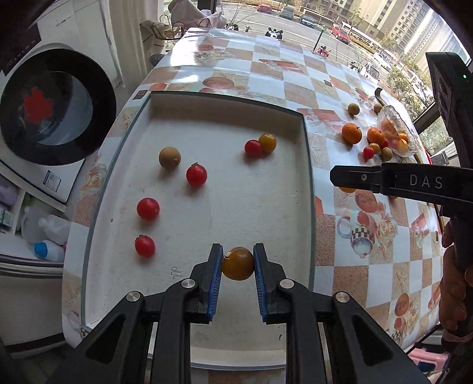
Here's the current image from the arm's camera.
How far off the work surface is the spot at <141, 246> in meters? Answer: 0.023 metres.
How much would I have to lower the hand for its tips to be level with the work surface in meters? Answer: 0.050 metres.
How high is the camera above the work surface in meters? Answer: 0.184 metres.
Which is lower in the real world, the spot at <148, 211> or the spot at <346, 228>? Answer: The spot at <346, 228>.
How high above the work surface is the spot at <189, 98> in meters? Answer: 0.025 metres.
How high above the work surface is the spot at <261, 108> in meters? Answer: 0.026 metres.
